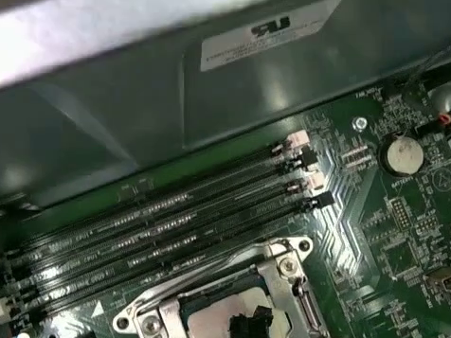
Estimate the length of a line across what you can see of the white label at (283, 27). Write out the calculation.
Physical size ≈ 3.1 cm
Edges: (200, 56), (335, 10)
Size in pixels = √((335 − 200)² + (56 − 10)²) = 143 px
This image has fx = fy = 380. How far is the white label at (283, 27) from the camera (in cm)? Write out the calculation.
Depth = focal length × physical size / size in pixels = 380 × 3.1 / 143 = 8.2 cm
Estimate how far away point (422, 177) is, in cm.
20.0
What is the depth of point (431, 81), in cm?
22.2
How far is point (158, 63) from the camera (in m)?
0.075
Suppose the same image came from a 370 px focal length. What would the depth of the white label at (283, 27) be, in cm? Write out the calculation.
Depth = focal length × physical size / size in pixels = 370 × 3.1 / 143 = 8.0 cm
